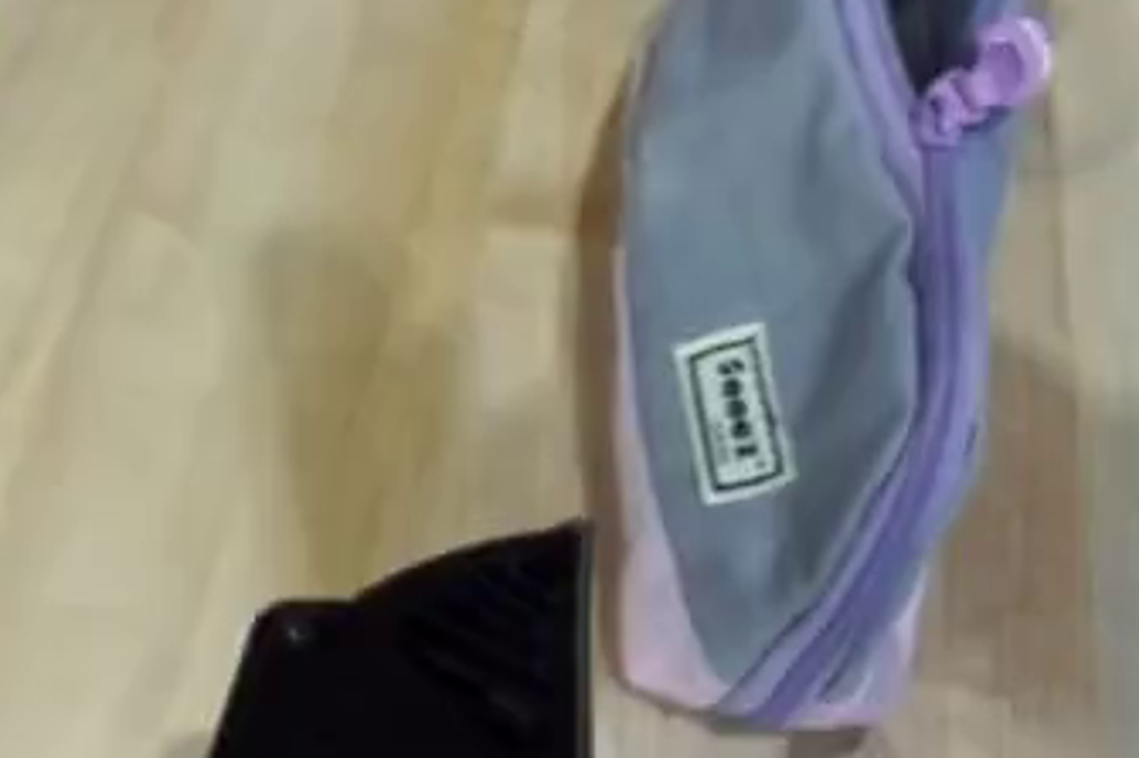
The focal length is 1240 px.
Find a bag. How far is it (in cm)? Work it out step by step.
Pixel: (817, 175)
Edge pixels: (624, 247), (989, 314)
Size in the image = √((989 - 624)² + (314 - 247)²) = 371 px
Real size ≈ 8.5 cm
Depth = focal length × real size / size in the image = 1240 × 8.5 / 371 = 28.4 cm
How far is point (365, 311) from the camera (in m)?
0.313
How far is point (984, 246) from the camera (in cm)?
26.2
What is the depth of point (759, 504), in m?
0.257
